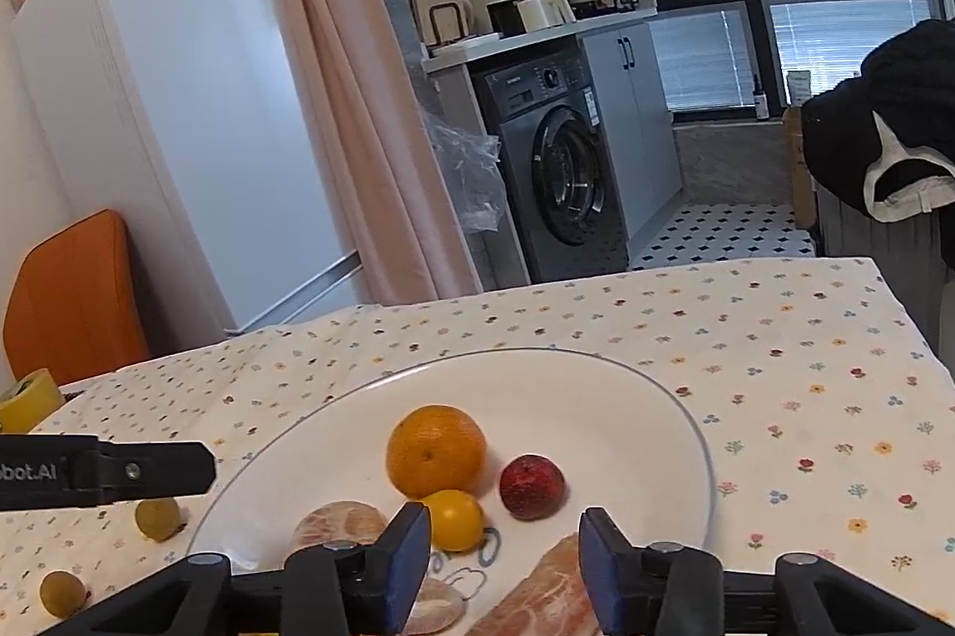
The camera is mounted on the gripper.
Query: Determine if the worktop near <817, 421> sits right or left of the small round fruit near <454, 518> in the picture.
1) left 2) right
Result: 2
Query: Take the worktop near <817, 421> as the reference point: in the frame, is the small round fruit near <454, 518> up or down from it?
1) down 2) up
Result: 1
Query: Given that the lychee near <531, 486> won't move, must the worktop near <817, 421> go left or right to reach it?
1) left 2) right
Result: 1
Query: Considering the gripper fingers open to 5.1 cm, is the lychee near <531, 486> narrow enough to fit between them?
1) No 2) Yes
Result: 2
